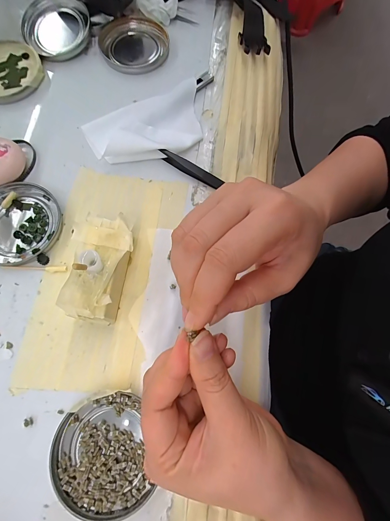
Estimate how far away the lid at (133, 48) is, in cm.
30.7
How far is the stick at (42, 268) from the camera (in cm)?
23.4
